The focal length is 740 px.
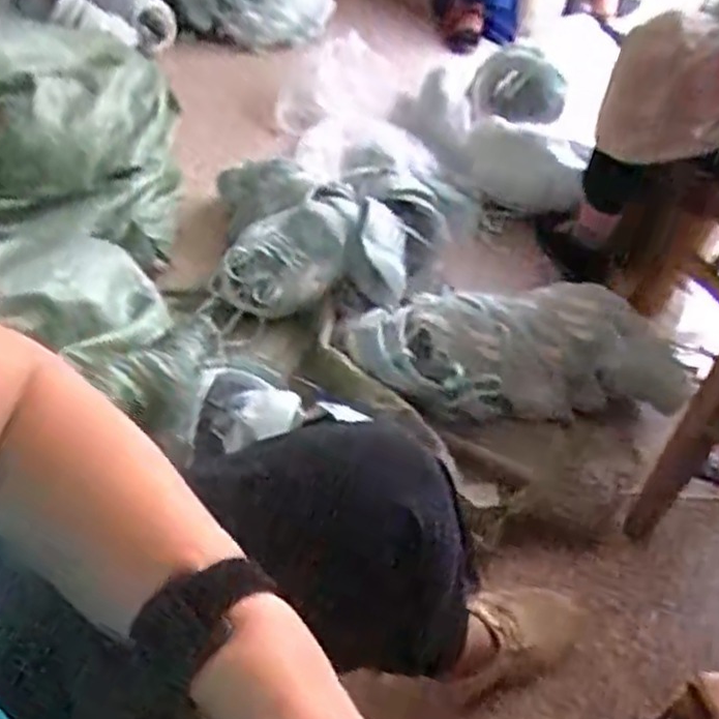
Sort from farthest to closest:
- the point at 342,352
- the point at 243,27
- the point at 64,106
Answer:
the point at 243,27
the point at 64,106
the point at 342,352

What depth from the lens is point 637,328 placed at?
44.72 inches

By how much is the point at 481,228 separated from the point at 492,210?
0.534ft

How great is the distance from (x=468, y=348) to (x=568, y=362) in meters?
0.15

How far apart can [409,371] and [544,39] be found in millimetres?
1909

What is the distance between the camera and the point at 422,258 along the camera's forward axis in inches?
52.21

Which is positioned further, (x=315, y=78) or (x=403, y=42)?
(x=403, y=42)

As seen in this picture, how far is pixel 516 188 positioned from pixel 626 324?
559 mm

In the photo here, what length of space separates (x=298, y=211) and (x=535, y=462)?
59.6 cm

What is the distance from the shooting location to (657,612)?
3.069 feet

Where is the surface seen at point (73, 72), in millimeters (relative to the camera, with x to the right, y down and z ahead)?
(-546, -548, 1397)

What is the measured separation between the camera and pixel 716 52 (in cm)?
104.7

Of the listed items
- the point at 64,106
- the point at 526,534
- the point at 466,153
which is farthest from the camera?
the point at 466,153

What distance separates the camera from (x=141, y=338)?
89.3 centimetres

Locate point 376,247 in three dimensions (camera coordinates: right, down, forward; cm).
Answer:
(2.8, -19.0, 125.7)

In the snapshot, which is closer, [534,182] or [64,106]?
[64,106]

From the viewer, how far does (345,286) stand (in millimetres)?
1299

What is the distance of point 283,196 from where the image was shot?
1384 mm

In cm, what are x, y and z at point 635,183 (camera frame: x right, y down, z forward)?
(48.9, -31.1, 131.0)

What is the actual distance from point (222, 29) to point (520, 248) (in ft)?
3.86

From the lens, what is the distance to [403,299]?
125.1 centimetres

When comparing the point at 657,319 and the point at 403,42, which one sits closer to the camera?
the point at 657,319

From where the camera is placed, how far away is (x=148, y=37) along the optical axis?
79.38 inches
